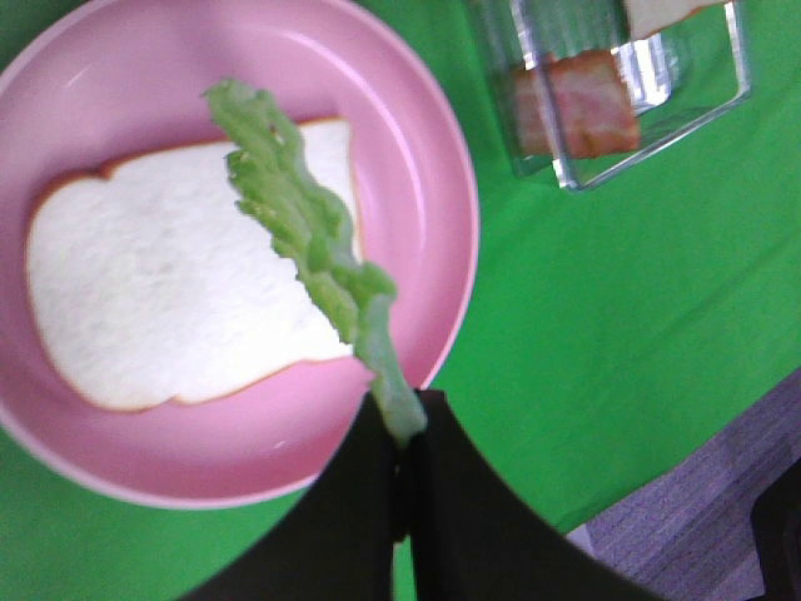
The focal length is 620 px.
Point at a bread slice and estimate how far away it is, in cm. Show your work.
Pixel: (165, 299)
Opposite edges: (135, 156), (212, 397)
Size in the image = sqrt((212 - 135)**2 + (397 - 156)**2) = 253 px
Physical size ~ 9.9 cm
Distance from the camera = focal length * physical size / size in the image = 620 * 9.9 / 253 = 24.3 cm
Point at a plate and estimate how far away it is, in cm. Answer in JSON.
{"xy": [107, 87], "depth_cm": 23.6}
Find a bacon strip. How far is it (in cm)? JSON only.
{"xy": [593, 103], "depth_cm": 25.8}
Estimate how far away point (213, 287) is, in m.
0.247
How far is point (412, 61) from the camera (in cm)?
26.5
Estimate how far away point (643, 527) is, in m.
1.678
